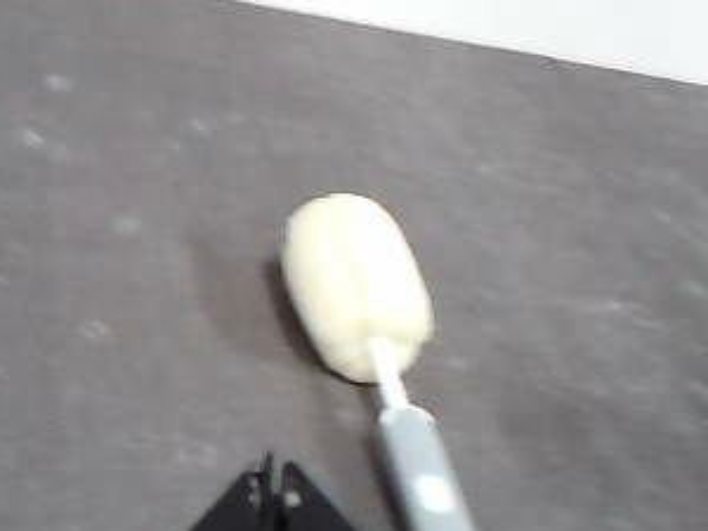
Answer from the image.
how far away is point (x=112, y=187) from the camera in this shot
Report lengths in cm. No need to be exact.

50

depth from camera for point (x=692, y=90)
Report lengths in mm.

920

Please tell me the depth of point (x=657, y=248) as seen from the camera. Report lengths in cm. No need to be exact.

63

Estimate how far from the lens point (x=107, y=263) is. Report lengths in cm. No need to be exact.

45

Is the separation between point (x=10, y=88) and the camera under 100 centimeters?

Yes

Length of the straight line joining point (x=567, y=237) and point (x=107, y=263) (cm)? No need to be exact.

28

